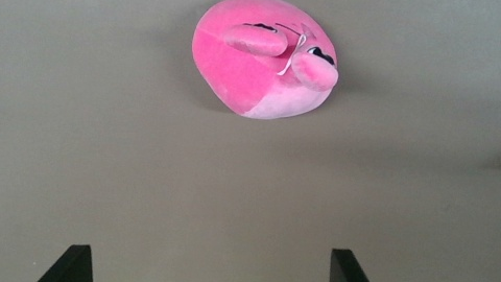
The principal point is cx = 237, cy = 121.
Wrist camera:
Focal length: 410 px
Operator: Estimate the dark eye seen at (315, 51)'s position minus the fingertip point, component-wise along the camera axes x right, y down, z forward, in meters.
Robot: (0.092, -0.134, 0.253)
Operator: Estimate the pink toy's position minus the fingertip point, component-wise along the camera axes x right, y down, z forward, in meters.
Robot: (0.041, -0.130, 0.264)
